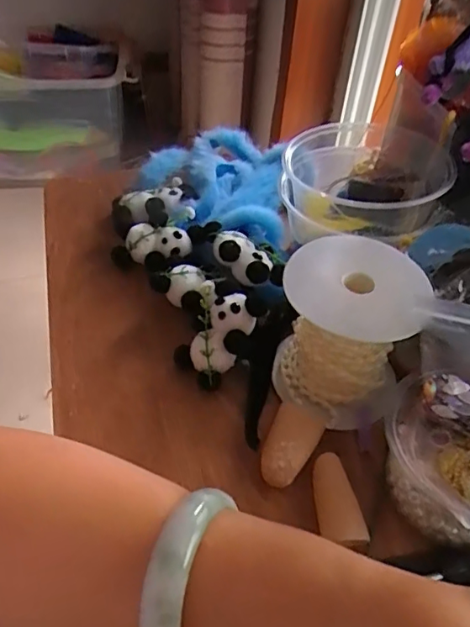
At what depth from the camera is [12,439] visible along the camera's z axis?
0.253m

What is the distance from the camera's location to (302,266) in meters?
0.297

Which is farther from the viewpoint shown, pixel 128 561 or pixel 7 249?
pixel 7 249

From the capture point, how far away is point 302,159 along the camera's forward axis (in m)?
0.417

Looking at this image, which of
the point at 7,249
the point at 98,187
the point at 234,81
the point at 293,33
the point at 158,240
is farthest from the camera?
the point at 7,249

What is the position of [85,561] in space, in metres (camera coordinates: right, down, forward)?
(-0.058, 0.097, 0.212)

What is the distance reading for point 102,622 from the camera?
216 mm

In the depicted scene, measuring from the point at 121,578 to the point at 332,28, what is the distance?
1.147 meters

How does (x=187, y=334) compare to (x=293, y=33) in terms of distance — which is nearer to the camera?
(x=187, y=334)

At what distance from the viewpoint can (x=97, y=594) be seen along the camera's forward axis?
0.214 metres

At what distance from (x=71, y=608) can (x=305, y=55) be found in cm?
114.8

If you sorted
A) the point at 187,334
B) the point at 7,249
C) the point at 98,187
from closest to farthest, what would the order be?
the point at 187,334, the point at 98,187, the point at 7,249

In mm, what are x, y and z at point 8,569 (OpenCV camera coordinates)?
(-90, 102, 215)

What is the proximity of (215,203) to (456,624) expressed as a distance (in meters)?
0.322

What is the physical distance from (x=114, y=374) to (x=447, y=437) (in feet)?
0.652

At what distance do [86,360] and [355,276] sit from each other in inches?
6.93

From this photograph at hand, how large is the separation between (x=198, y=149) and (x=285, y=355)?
0.230 metres

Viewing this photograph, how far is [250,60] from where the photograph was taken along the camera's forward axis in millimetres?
1302

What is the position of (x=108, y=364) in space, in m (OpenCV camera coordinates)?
(-0.081, 0.033, 0.348)

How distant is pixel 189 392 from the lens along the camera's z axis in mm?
336

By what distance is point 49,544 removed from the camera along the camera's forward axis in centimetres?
21.4

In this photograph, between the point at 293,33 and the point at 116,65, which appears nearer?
the point at 293,33

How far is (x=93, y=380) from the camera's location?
1.119 feet
